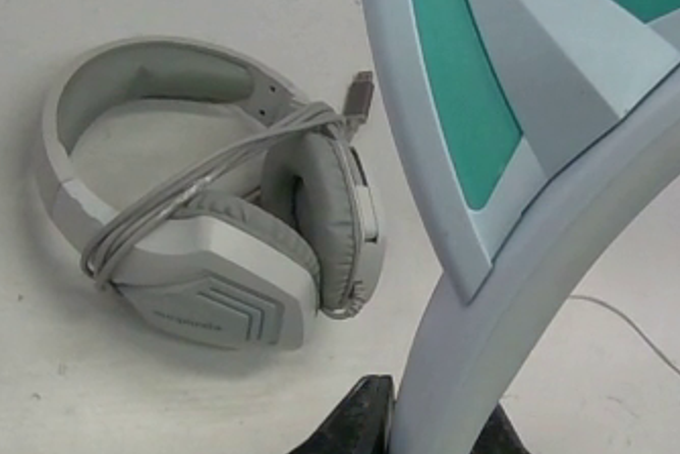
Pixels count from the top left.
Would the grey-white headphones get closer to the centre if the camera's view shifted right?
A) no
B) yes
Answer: A
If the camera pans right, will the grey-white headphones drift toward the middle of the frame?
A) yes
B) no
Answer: B
